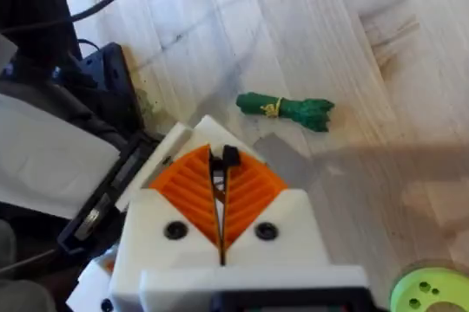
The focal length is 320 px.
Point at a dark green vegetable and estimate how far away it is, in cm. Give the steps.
Location: (286, 109)
Edge pixels: (237, 106), (329, 116)
Apparent span = √((329 − 237)² + (116 − 106)²) = 93 px
True span ≈ 10.1 cm
Distance = focal length × true span / apparent span = 320 × 10.1 / 93 = 34.8 cm
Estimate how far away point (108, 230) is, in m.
0.223
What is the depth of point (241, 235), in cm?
14.2
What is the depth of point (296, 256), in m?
0.128
